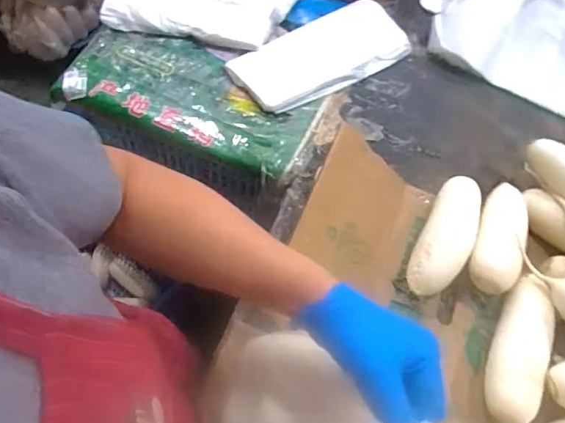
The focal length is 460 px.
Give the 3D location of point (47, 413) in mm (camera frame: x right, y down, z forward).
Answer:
(-114, 97, 216)

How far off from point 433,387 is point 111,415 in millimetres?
216

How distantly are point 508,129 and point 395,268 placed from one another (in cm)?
33.9

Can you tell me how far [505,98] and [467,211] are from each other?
0.315 m

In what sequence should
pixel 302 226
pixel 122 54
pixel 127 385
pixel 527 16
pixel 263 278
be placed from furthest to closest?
1. pixel 527 16
2. pixel 122 54
3. pixel 302 226
4. pixel 263 278
5. pixel 127 385

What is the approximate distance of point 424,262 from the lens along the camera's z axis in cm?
59.1

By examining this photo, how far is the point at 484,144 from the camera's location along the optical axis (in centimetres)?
75.7

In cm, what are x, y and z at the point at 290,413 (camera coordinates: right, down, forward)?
(0.6, 19.6, 45.3)

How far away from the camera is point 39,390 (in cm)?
21.5

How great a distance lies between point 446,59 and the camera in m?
0.836

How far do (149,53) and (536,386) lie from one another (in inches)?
29.18

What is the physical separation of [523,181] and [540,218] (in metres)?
0.101

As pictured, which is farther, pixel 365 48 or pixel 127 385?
pixel 365 48

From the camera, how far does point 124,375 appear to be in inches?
10.25

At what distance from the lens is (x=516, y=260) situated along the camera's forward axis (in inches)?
23.62

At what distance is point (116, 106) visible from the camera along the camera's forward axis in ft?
2.370

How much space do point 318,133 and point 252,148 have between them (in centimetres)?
11.0

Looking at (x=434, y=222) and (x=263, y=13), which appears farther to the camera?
(x=263, y=13)

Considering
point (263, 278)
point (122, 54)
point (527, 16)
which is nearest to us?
point (263, 278)

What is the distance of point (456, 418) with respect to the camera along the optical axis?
1.835ft

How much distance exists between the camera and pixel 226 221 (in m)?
0.378

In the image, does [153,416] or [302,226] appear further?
[302,226]

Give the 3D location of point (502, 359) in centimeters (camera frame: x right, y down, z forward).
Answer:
(25.2, 17.0, 55.2)
